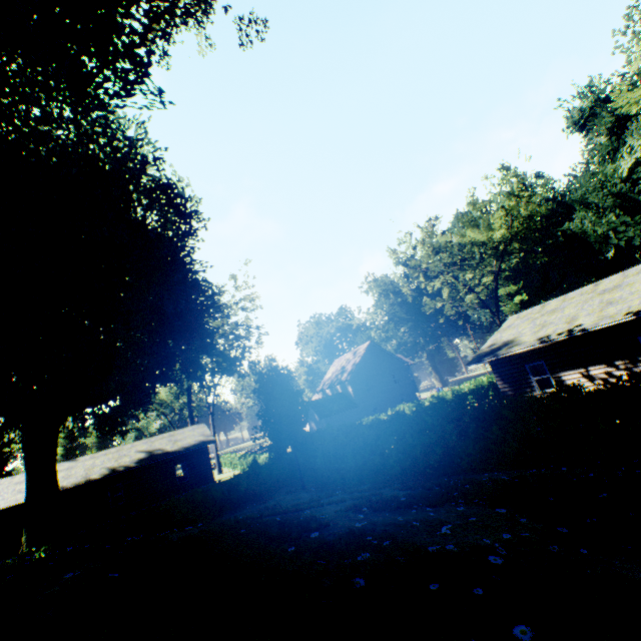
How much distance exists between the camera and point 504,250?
3419cm

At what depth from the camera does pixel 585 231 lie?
52.7 m

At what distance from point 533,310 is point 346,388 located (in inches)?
1050

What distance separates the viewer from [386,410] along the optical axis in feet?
143

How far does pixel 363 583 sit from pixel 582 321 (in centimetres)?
1780

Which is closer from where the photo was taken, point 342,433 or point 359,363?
point 342,433

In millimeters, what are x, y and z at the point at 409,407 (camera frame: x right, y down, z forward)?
(8306, 8118, 30031)

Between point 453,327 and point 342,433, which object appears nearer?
point 342,433

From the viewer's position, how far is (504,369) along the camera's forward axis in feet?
61.6

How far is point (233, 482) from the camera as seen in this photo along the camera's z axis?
22.1 m

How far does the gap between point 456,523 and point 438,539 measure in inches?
27.1

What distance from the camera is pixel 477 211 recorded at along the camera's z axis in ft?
228

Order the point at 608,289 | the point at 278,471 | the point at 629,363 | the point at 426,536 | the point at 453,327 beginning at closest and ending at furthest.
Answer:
1. the point at 426,536
2. the point at 629,363
3. the point at 608,289
4. the point at 278,471
5. the point at 453,327

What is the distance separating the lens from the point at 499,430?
913cm

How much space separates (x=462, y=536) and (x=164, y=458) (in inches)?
1195

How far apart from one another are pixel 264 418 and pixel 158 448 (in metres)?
14.3

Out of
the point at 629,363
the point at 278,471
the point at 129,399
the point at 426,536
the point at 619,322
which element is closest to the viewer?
the point at 426,536

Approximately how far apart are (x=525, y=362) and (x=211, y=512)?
21382mm

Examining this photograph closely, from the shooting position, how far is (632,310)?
12.9 metres

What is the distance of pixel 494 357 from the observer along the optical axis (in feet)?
58.4

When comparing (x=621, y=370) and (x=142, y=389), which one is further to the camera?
(x=142, y=389)

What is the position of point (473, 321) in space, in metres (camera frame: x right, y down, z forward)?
(35.50, 0.12, 74.50)

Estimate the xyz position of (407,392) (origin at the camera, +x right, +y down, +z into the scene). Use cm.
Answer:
(1242, 1026, 4594)
